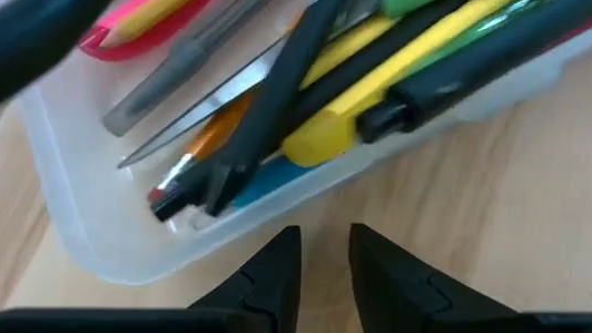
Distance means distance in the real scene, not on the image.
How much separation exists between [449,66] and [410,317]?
5.6 cm

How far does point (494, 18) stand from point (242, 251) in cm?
9.8

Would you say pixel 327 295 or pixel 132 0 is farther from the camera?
pixel 132 0

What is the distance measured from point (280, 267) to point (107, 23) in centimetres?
11.0

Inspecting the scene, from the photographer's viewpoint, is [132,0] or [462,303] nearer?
[462,303]

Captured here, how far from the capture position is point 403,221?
0.12 m

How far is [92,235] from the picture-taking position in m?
0.12

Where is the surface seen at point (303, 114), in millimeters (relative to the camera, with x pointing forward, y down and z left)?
(94, -13, -2)

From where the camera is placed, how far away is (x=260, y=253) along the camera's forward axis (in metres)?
0.08

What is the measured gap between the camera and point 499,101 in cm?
12.1

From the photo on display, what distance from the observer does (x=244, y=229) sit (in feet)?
0.39

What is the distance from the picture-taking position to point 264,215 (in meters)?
0.12

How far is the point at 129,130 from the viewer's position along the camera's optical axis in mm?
133

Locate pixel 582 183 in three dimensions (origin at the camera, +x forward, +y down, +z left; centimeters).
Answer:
(11.3, 0.5, -9.0)

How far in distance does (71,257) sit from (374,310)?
10.4cm

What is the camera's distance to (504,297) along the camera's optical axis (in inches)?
4.16

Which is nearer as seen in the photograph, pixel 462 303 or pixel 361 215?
pixel 462 303
